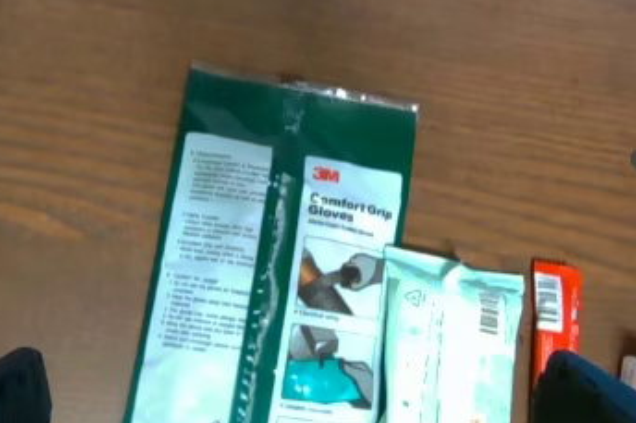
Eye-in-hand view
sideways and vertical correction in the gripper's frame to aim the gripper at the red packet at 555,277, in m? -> right 0.159, down 0.141
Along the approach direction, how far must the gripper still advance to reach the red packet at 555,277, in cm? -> 22.1
